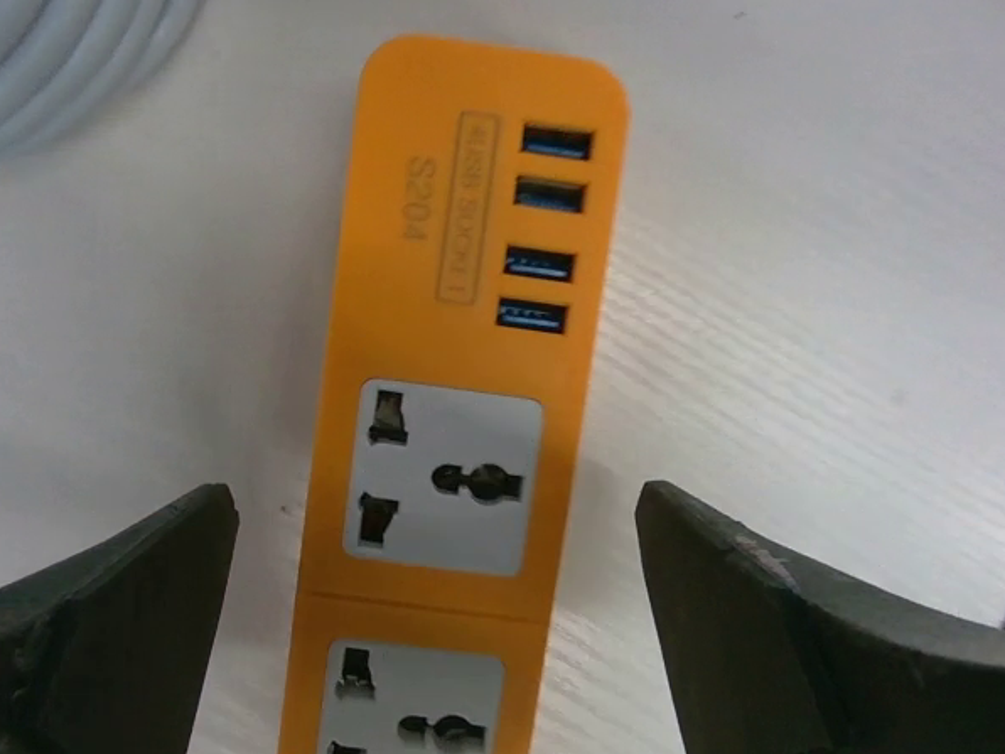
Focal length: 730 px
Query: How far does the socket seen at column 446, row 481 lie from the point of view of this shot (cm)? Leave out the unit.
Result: 13.6
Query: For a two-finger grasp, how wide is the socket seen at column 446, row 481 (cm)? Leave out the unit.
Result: 3.4
